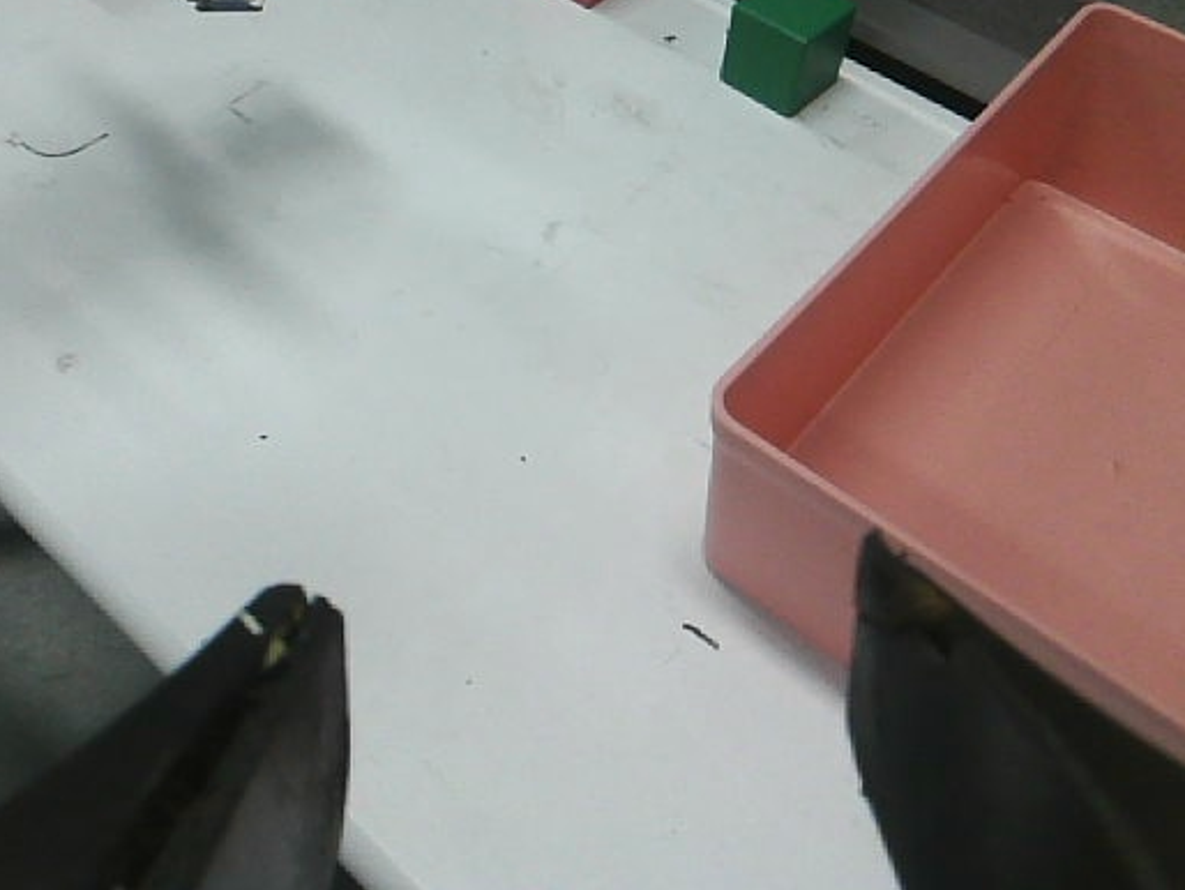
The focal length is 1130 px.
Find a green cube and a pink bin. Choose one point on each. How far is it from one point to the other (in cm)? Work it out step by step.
Green cube: pixel (789, 28), depth: about 58.7 cm
Pink bin: pixel (1050, 381), depth: about 50.5 cm
Difference across the image: about 20.5 cm
Depth difference = 58.7 - 50.5 = 8.2 cm
Straight-line distance = sqrt(difference across the image^2 + depth difference^2) = sqrt(20.5^2 + 8.2^2) = 22.1 cm
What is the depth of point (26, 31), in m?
0.63
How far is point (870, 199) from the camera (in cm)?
58.0
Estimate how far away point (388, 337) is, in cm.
50.7
